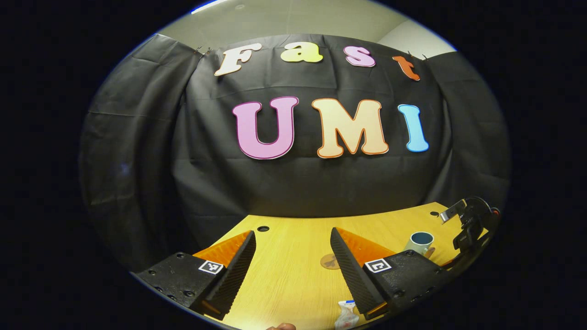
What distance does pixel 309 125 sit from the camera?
2.107 feet

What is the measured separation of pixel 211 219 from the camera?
679mm

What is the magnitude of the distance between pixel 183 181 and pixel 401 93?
54.41 inches

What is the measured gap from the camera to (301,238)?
504 millimetres

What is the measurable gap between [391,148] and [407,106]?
1.063ft

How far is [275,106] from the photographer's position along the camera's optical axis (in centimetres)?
64.5

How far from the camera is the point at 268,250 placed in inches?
16.62

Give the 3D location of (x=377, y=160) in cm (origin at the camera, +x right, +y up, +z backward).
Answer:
(40.4, 3.6, -62.2)

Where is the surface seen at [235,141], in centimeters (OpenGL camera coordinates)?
(-29.2, 14.5, -68.6)

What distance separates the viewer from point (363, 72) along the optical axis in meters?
0.580

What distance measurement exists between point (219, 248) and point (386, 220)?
70.2 cm

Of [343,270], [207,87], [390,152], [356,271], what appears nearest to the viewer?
[356,271]

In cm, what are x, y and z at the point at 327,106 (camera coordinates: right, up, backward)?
(16.2, 32.7, -62.1)

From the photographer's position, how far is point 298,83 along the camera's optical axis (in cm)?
63.1

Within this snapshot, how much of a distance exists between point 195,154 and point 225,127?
249 mm

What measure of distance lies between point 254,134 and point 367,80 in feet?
2.256

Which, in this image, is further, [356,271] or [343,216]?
[343,216]

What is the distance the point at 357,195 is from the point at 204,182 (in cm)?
79.4

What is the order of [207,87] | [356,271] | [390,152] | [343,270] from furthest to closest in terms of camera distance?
[207,87] > [390,152] > [343,270] > [356,271]

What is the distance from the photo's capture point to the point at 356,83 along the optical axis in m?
0.595

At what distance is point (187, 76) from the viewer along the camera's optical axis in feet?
2.140

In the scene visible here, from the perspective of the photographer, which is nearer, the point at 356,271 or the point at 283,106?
the point at 356,271
